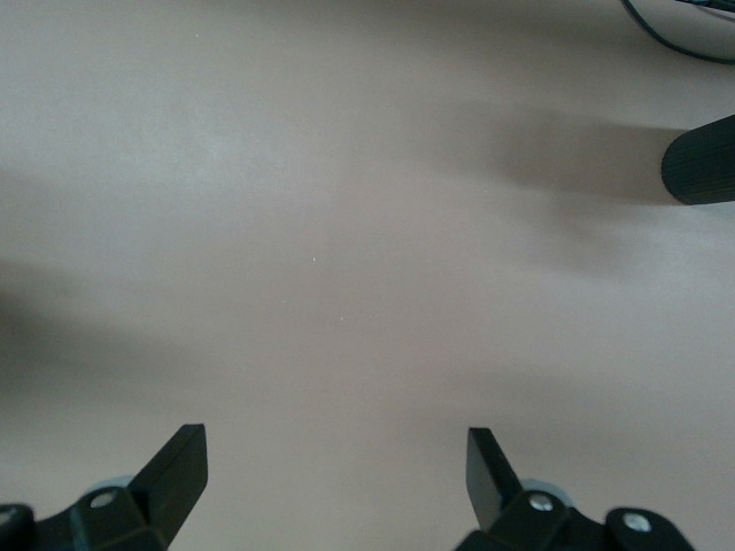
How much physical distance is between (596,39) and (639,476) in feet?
1.905

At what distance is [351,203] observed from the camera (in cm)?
57.3

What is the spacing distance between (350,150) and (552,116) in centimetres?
26.1

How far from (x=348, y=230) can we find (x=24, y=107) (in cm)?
44.5

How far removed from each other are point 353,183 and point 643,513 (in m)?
0.511

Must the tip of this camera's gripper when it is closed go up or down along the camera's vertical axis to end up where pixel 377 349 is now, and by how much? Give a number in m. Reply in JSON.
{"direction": "down", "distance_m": 0.036}

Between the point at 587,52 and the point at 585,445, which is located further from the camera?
the point at 585,445

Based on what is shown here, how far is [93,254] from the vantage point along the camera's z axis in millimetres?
582

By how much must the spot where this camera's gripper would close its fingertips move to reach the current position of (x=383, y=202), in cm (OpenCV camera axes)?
(2.7, -15.6, 40.9)

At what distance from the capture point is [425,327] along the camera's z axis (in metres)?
0.587

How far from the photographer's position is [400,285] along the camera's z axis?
1.909 feet

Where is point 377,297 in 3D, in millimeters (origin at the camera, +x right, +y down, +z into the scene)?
(9, 27, 584)

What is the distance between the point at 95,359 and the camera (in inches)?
23.39

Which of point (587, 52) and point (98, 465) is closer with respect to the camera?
point (587, 52)

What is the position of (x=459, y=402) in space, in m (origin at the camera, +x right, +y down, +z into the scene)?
(0.120, 0.168, 0.595)

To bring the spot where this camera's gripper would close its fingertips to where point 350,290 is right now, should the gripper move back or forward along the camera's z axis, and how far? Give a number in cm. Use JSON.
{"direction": "forward", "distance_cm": 41.9}

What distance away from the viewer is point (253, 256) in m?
0.580

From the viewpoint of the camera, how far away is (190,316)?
1.929ft

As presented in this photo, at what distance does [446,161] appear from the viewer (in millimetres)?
568

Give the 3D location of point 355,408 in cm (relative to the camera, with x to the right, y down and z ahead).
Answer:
(-2.0, 17.6, 59.7)

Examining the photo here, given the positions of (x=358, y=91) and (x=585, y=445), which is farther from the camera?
(x=585, y=445)

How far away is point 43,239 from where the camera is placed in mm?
581

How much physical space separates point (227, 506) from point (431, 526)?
283mm

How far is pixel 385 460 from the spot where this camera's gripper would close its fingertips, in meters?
0.480

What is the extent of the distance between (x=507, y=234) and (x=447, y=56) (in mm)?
237
